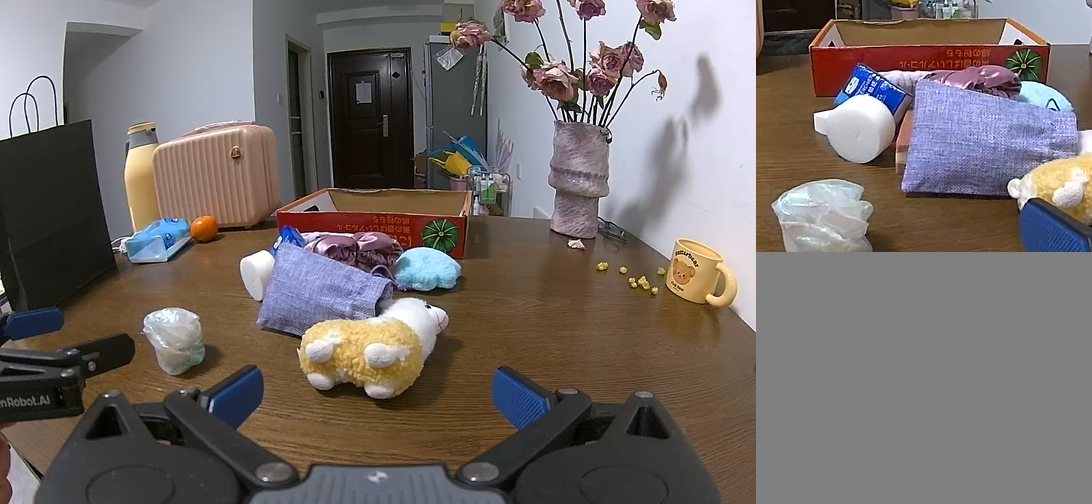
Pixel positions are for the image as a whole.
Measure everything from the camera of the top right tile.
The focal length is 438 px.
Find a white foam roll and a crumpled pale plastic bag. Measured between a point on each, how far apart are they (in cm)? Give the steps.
White foam roll: at (862, 127), depth ~ 40.3 cm
Crumpled pale plastic bag: at (825, 232), depth ~ 25.0 cm
Difference in the image plane ~ 5.4 cm
Depth difference = 40.3 - 25.0 = 15.3 cm
Straight-line distance = sqrt(difference in the image plane**2 + depth difference**2) = sqrt(5.4**2 + 15.3**2) = 16.2 cm
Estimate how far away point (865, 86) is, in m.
0.478
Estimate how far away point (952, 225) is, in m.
0.320
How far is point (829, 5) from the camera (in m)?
5.059
